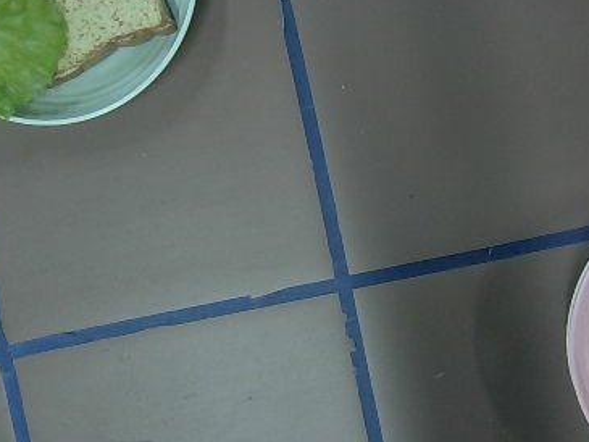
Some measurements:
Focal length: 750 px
- depth reading for the spot at pixel (76, 10) (cm): 49.1
- the spot at pixel (468, 405) / the spot at pixel (76, 10) distance (cm): 37.3
- the spot at pixel (468, 405) range from camera (cm): 51.5
- the spot at pixel (15, 325) ↔ the spot at pixel (81, 397) distance (cm): 6.9
- the spot at pixel (15, 325) depth value (cm): 53.5
- lens-to-spot at pixel (447, 342) distance (cm): 51.3
- the spot at pixel (81, 397) distance from lens (cm): 53.5
